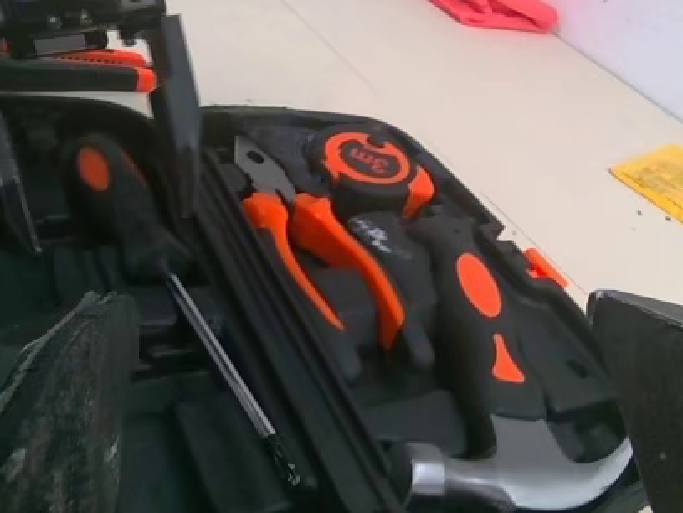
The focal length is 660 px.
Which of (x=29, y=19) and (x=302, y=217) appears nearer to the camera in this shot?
(x=29, y=19)

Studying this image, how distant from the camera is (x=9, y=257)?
0.225 meters

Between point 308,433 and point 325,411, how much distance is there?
0.013m

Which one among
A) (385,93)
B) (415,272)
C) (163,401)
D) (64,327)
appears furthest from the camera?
(385,93)

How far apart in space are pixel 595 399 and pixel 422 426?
7.6cm

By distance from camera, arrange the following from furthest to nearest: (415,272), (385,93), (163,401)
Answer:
(385,93) → (415,272) → (163,401)

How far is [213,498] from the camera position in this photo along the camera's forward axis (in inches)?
7.10

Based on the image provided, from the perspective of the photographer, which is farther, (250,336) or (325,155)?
(325,155)

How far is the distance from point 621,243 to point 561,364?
19.0 cm

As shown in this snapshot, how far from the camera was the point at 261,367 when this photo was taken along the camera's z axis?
212 millimetres

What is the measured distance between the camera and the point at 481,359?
24.1 centimetres

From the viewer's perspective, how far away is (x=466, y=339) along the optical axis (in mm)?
248

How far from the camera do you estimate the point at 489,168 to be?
1.452 ft

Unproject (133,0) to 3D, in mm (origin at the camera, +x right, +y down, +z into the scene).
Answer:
(-70, -86, 218)

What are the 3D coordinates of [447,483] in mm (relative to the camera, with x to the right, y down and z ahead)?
(31, 67, 197)

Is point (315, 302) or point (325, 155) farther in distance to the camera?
point (325, 155)

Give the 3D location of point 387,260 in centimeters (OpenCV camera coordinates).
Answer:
(1.9, 0.2, 27.3)

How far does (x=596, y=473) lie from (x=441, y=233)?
11.9 centimetres

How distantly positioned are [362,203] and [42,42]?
0.149 meters

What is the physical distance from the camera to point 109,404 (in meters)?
0.086

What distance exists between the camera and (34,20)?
0.208m

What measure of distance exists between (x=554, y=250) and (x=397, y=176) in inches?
4.45

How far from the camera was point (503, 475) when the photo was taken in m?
0.205
